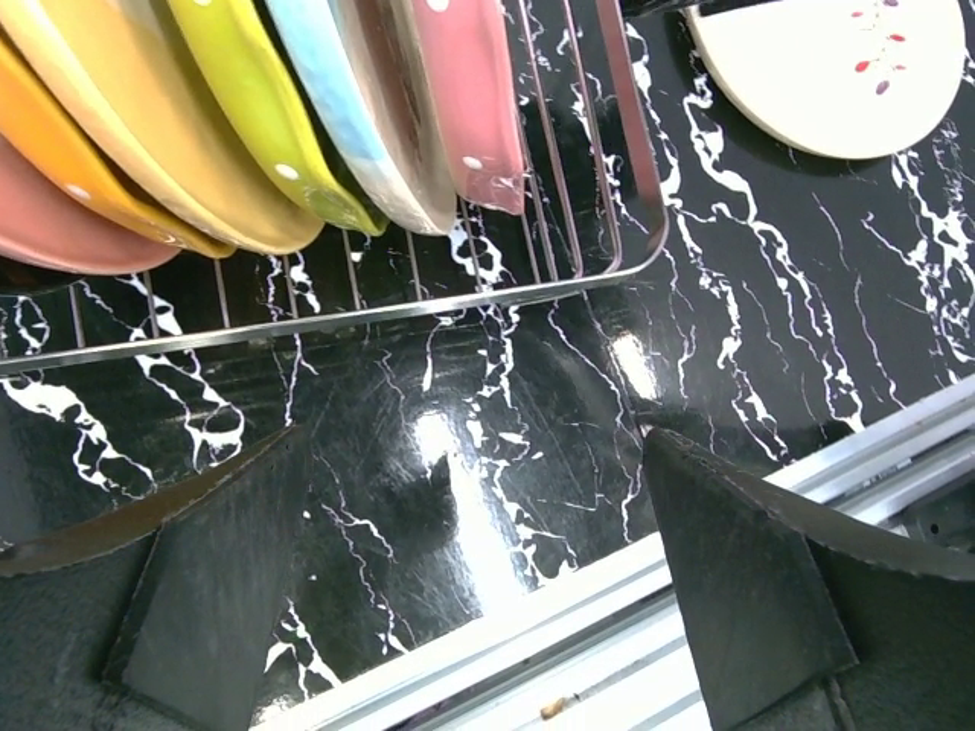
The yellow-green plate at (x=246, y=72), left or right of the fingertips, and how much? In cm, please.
left by 6

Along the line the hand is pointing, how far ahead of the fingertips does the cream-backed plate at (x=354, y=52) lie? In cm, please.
8

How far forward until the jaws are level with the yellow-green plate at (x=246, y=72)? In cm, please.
7

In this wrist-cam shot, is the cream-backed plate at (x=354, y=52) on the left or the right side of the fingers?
left

